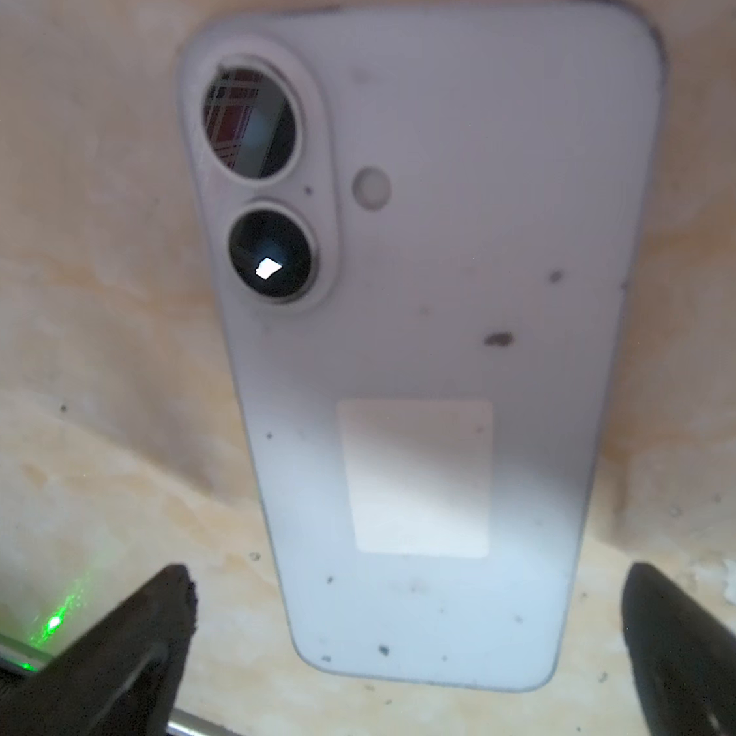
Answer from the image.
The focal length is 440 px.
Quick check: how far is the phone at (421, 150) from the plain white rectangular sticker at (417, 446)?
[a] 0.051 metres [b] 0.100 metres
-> [a] 0.051 metres
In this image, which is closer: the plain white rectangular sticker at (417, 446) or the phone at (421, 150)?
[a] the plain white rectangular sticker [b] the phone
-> [b] the phone
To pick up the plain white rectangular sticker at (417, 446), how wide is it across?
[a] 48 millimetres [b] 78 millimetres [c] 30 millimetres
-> [c] 30 millimetres
